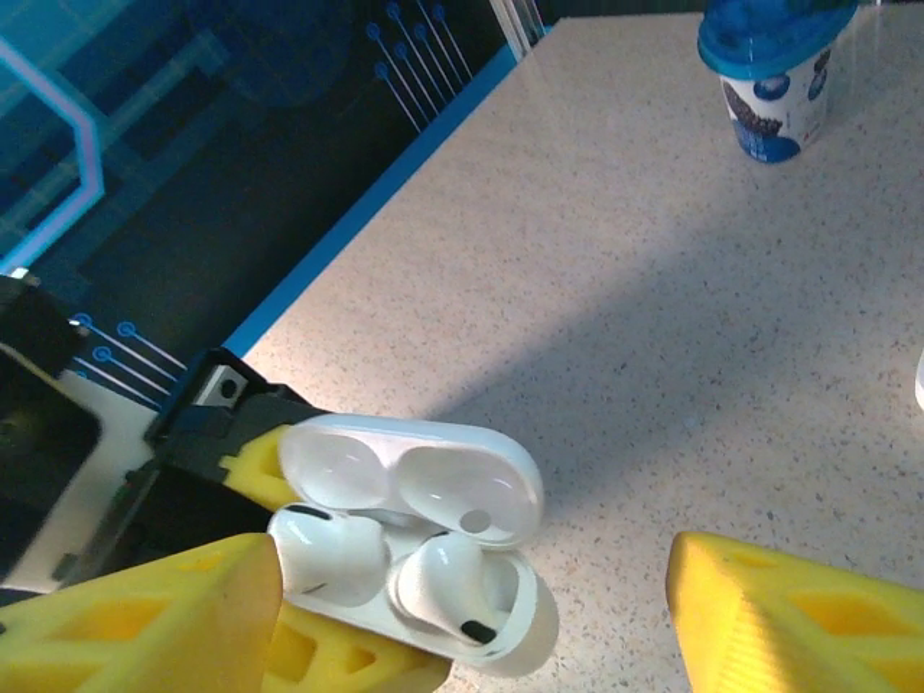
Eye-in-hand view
Could you work out the 3D offset from the gripper's fingertips to the lid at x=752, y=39? Three numbers please, in inches, along the camera axes: x right, y down, z forward. [7.7, -9.8, 11.3]
Provide the 3D position vector of the tiny white plastic earbud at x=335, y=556 in the camera's frame, axes x right, y down, z forward, in inches. [-1.0, 1.6, 4.3]
